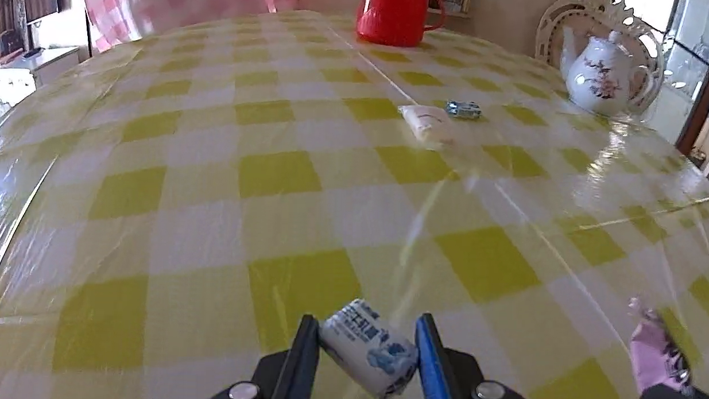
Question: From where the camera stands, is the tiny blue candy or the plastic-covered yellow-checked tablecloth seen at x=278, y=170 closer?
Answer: plastic-covered yellow-checked tablecloth

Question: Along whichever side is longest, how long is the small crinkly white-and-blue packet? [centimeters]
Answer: 3

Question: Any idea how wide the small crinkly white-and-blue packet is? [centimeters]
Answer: 2

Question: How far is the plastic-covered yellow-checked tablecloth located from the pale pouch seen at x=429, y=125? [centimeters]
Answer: 14

